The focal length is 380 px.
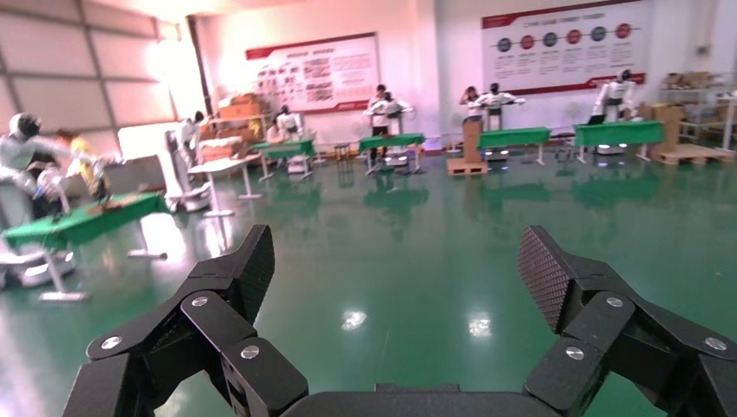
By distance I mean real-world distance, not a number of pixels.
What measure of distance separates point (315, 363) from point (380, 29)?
483.0 cm

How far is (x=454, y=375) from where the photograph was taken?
1.68m

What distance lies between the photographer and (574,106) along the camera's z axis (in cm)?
522.3

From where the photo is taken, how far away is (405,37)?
5295mm

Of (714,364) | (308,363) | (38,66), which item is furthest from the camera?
(38,66)

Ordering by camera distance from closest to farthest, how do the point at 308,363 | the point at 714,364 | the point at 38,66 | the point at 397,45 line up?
the point at 714,364 < the point at 308,363 < the point at 38,66 < the point at 397,45

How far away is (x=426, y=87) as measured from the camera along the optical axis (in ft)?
17.80

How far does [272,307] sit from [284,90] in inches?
172.94

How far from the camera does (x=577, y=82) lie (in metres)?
5.12

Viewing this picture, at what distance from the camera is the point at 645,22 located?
475.5 cm

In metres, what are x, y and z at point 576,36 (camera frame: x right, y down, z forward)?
(2.707, -2.329, 4.954)

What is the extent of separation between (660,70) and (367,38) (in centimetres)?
390.6

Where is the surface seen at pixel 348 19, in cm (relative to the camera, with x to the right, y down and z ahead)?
(-31.6, -273.2, 534.0)

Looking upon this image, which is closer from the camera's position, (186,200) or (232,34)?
(186,200)

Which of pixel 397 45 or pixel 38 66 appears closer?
pixel 38 66

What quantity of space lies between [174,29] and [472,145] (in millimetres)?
4825

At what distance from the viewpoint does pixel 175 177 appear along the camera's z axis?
415.4 cm

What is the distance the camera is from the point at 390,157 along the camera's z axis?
536.9cm

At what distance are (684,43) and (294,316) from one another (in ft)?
18.96

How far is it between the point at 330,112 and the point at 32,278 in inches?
163.11

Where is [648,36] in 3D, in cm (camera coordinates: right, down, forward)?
(354.8, -224.8, 479.9)

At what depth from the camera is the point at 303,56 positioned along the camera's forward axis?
5.61 m
